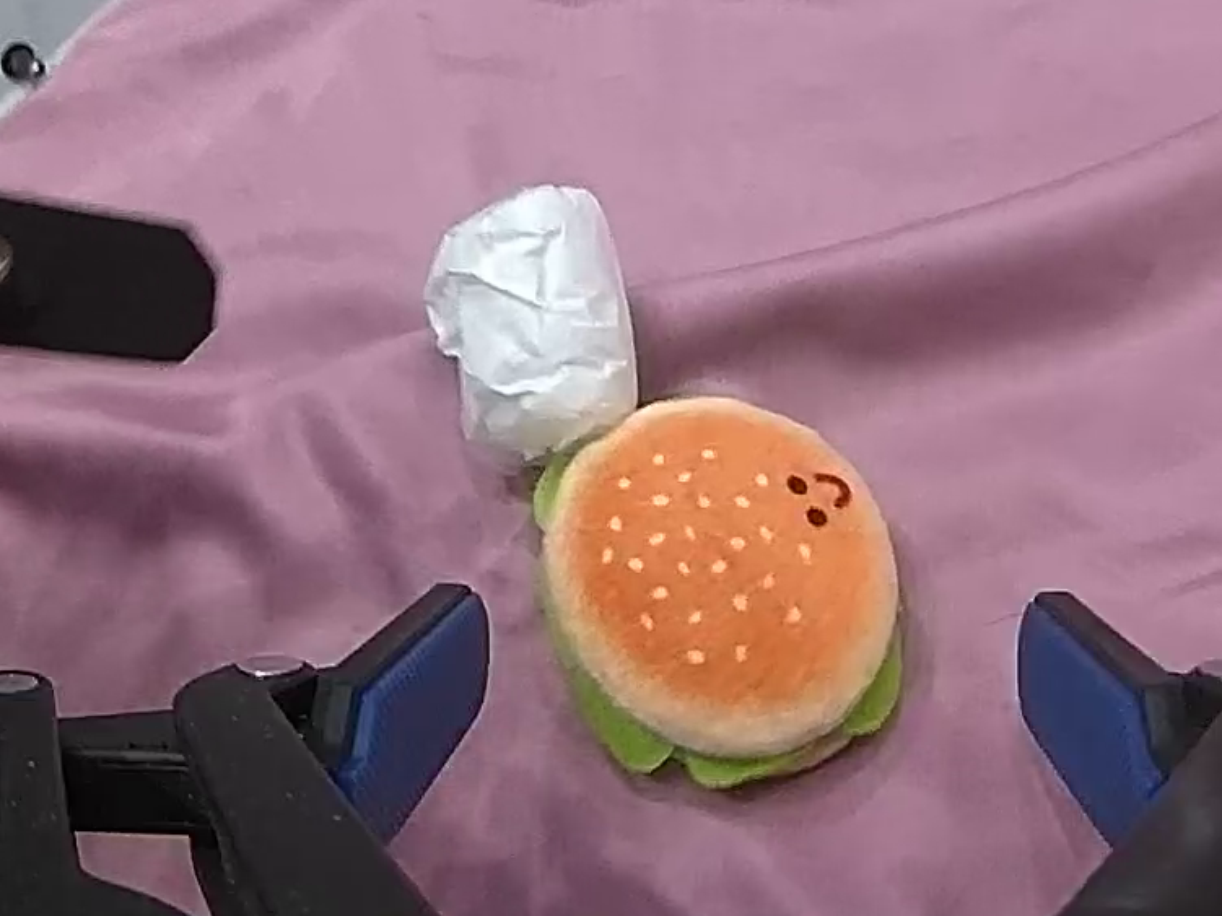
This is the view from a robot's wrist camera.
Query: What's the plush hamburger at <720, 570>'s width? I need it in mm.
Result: The plush hamburger at <720, 570> is roughly 49 mm across.
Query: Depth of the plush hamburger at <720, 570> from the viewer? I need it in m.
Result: The depth of the plush hamburger at <720, 570> is 0.161 m.
